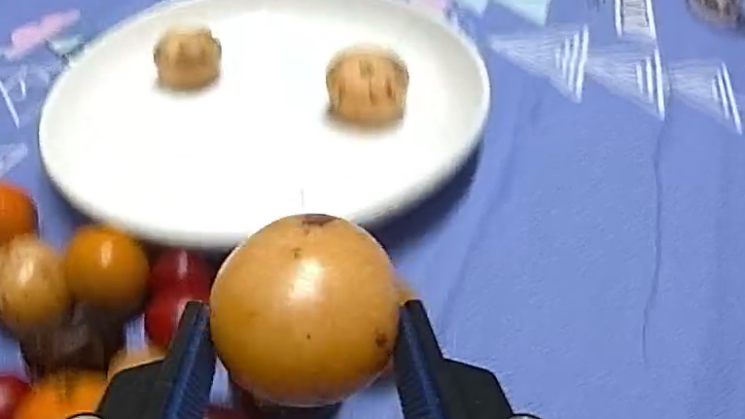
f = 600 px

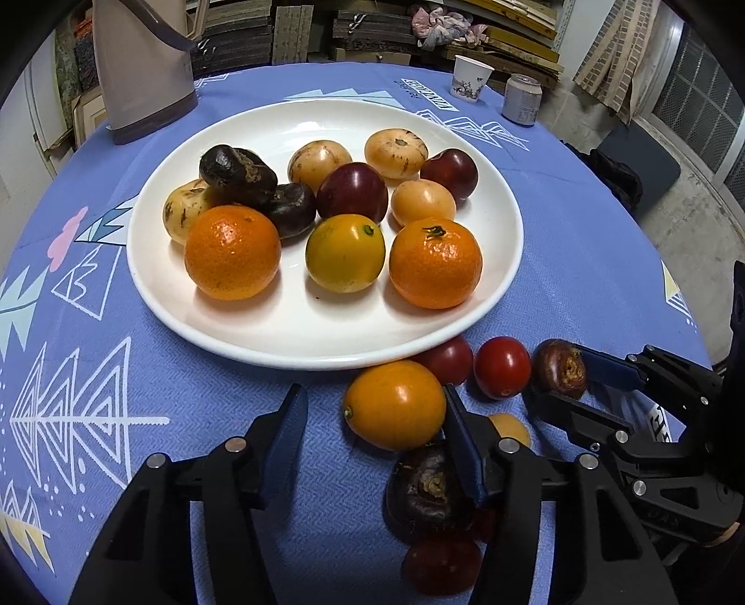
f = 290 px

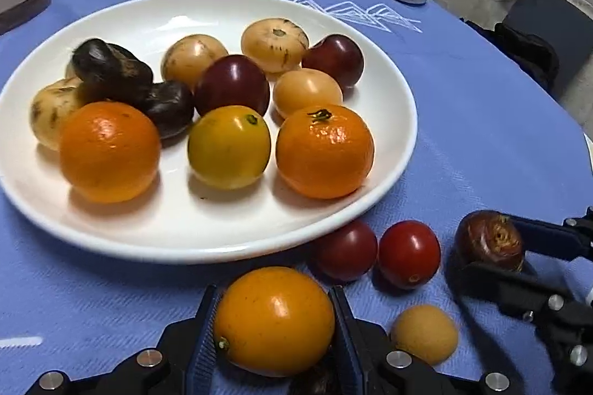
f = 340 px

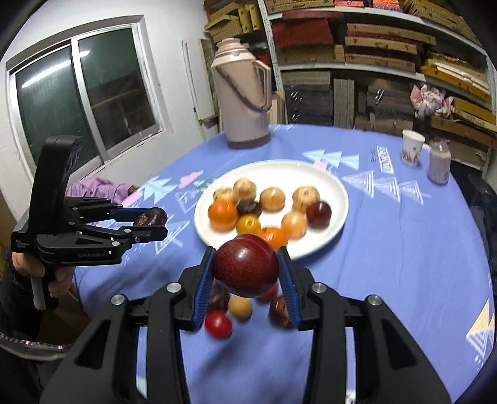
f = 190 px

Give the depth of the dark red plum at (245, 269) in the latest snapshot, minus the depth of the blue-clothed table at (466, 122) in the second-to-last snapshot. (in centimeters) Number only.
-14.6
